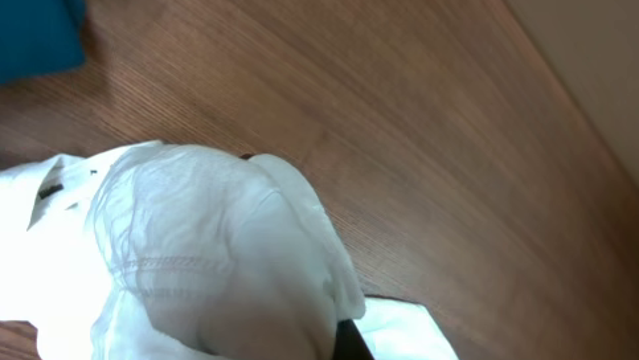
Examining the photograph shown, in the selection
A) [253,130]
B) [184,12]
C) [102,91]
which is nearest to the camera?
[102,91]

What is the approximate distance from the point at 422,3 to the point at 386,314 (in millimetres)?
326

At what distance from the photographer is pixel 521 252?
22.51 inches

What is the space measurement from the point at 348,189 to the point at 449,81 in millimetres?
180

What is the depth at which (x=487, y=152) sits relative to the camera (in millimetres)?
519

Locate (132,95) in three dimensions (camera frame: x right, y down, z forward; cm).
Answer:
(-13.2, -5.9, 30.3)

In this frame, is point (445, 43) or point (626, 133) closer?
point (445, 43)

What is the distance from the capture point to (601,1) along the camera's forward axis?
1.503ft

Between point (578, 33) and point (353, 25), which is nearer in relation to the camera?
point (353, 25)

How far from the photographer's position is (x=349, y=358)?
6.9 centimetres

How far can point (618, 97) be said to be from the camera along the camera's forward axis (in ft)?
1.89

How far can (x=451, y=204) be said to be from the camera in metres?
0.49

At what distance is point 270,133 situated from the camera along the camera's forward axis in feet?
1.19

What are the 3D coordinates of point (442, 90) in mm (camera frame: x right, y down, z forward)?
(136, -99, 471)

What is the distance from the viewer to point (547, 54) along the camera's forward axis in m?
0.57

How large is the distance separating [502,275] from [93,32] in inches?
20.44

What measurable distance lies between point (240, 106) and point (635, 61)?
483 millimetres

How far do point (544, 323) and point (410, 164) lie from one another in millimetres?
358

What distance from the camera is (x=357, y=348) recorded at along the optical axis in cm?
7.2

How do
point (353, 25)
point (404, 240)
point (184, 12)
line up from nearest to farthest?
1. point (184, 12)
2. point (353, 25)
3. point (404, 240)

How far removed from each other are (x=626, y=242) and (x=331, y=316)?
0.86m

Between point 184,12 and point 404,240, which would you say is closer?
point 184,12

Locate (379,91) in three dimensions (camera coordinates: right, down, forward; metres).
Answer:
(0.059, -0.087, 0.422)
